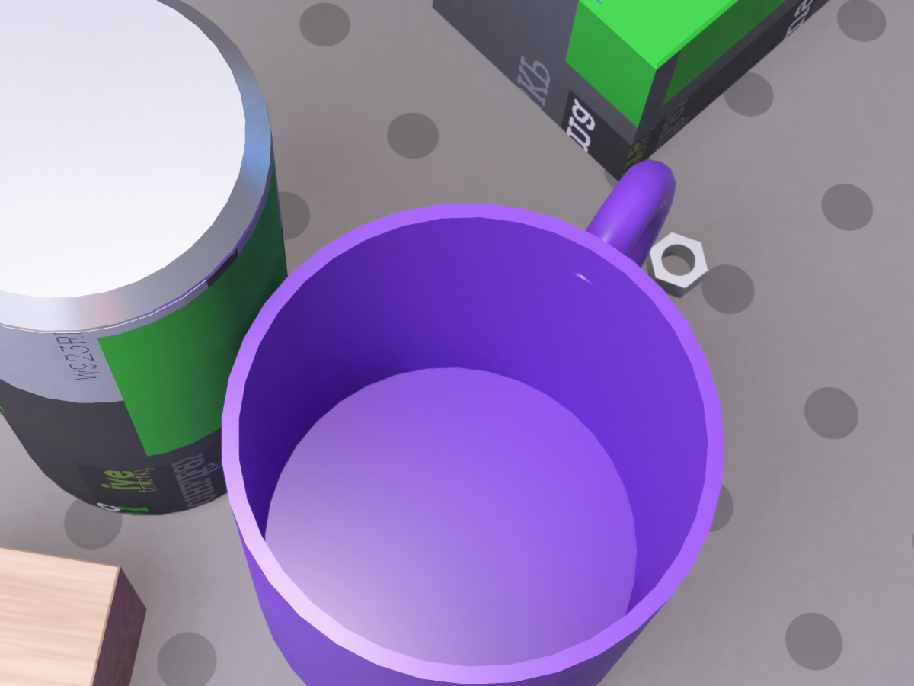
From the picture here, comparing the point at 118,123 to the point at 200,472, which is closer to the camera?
the point at 118,123

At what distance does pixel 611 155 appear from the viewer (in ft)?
1.305

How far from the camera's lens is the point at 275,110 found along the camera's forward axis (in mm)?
408

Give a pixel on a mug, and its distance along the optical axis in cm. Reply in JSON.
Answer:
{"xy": [473, 446], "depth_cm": 37.5}

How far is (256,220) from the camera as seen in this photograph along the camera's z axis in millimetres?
270

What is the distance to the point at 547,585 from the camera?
0.364m

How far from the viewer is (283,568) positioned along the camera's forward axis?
36.2 centimetres

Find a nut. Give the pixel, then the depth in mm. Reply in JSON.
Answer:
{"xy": [683, 251], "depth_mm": 396}

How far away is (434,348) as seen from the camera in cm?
36.9

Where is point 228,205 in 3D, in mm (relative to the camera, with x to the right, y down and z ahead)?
(-37, -22, 264)

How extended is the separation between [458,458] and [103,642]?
0.094 meters

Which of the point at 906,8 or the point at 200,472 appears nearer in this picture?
the point at 200,472

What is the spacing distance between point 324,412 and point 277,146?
0.239ft

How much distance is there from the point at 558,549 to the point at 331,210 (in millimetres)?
101

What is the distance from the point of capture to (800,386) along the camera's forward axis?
15.30 inches

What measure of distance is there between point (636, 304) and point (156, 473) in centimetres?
10.6

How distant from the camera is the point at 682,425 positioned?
312 mm

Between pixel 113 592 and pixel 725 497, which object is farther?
pixel 725 497

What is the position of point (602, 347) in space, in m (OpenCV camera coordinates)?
(0.030, 0.001, 0.336)
